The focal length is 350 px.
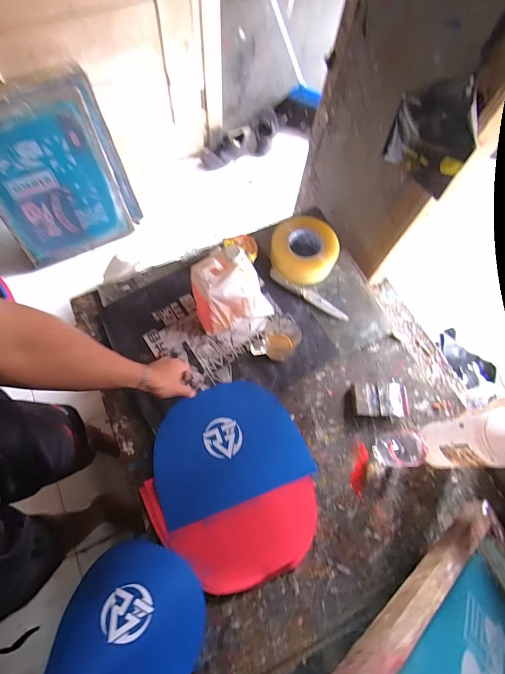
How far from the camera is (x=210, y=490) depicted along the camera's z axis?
65.0 centimetres

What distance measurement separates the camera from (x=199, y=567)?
0.601 metres

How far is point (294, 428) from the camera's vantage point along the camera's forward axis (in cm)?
70.8

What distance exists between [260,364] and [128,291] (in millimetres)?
346

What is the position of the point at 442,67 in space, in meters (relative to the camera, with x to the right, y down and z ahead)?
(0.272, -0.386, 0.516)

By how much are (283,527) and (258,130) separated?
70.58 inches

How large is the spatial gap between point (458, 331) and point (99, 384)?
1544 millimetres

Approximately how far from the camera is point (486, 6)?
0.445 metres

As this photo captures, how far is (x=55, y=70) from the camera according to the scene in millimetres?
1225

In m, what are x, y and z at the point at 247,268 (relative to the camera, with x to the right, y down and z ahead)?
(-0.010, -0.119, 0.604)

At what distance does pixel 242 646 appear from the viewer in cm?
57.1

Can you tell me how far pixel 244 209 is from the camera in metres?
1.987

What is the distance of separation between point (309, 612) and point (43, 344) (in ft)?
2.025

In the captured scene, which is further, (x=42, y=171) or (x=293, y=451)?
(x=42, y=171)

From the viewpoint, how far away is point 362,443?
0.704 m

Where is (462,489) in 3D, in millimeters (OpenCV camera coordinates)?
(406, 297, 681)

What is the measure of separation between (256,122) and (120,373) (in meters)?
1.718

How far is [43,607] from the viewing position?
1037 millimetres

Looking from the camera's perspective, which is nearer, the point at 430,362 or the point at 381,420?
the point at 381,420

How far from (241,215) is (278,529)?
5.746 feet

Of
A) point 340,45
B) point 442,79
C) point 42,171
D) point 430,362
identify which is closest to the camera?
point 442,79

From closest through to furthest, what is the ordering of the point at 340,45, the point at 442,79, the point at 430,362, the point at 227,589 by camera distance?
the point at 442,79 → the point at 227,589 → the point at 340,45 → the point at 430,362

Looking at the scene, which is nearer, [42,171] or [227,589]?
[227,589]
